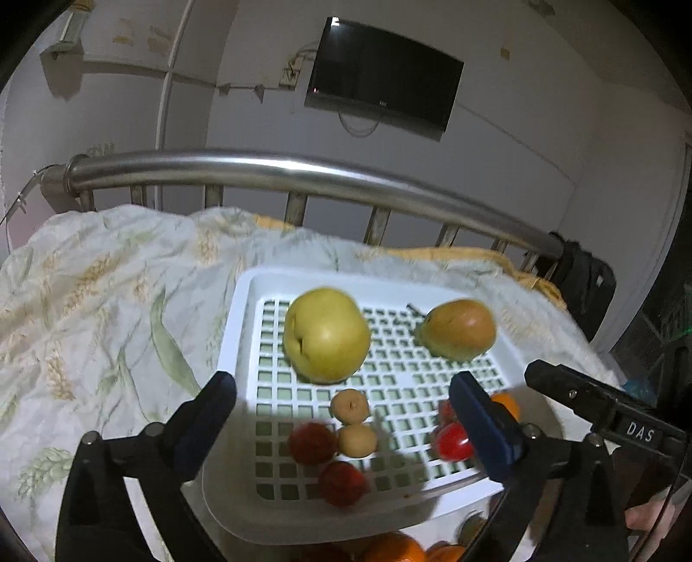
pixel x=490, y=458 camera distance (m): 0.067
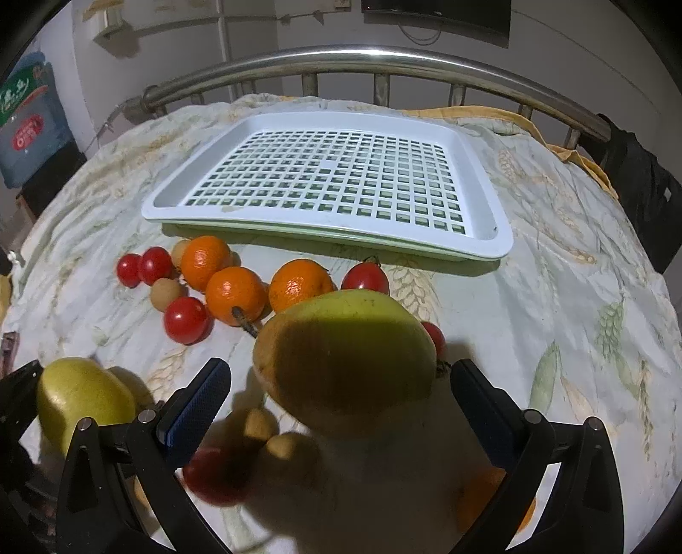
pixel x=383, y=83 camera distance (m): 0.372
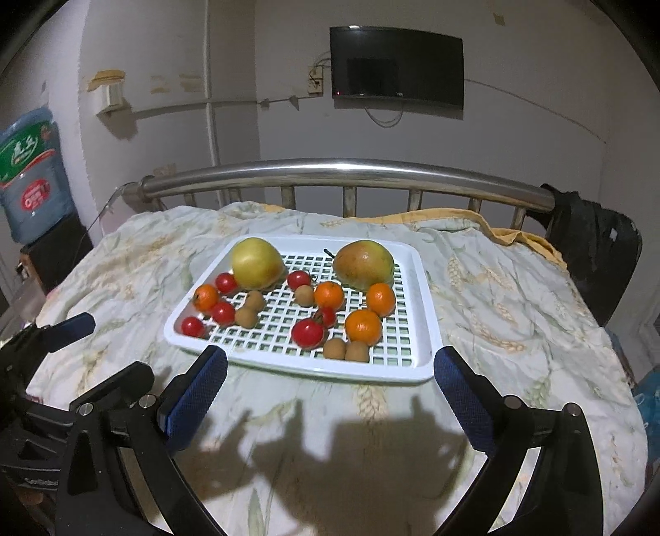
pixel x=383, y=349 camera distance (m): 0.270
